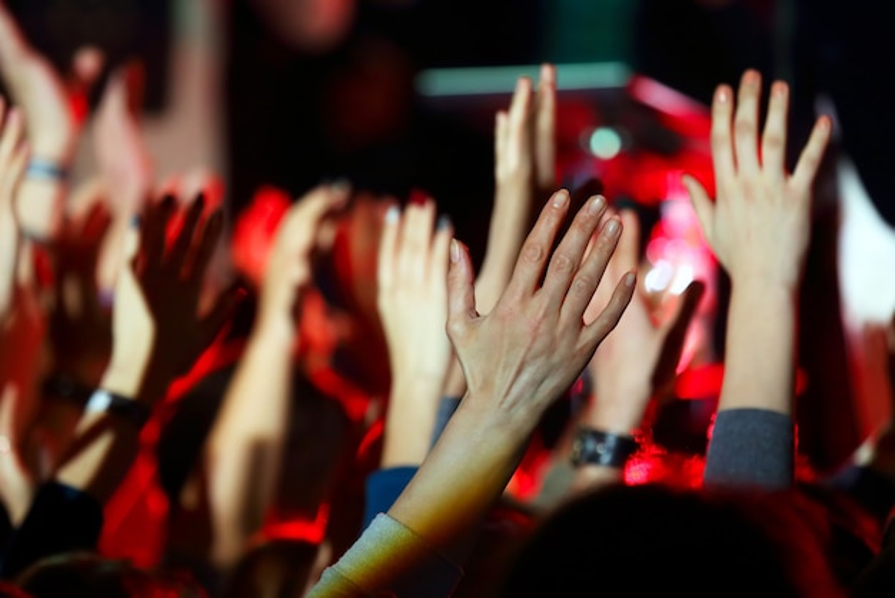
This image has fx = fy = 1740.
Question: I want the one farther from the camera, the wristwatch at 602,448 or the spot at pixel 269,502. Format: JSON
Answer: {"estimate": "spot at pixel 269,502"}

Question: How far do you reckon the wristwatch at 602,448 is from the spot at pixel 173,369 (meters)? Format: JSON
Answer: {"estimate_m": 0.42}

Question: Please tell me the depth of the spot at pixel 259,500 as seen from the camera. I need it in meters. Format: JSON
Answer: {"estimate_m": 2.14}

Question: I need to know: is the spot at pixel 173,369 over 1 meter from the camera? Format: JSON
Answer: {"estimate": true}

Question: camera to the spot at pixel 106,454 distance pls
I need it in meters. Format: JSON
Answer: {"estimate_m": 1.63}

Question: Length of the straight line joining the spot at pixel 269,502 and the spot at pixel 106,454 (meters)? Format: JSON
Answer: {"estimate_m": 0.55}

